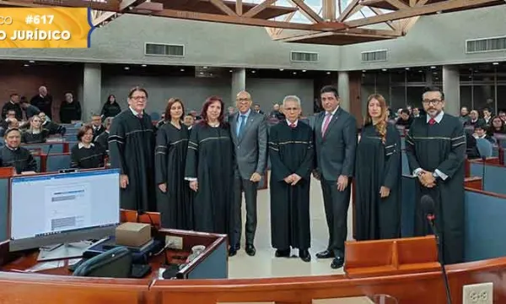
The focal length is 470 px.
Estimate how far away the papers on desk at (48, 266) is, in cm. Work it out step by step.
Edges: (26, 270), (64, 263)
Physical size ≈ 17.2 cm
Size in the image = √((64 − 26)² + (270 − 263)²) = 39 px
Distance = focal length × physical size ÷ size in the image = 470 × 17.2 ÷ 39 = 207.3 cm
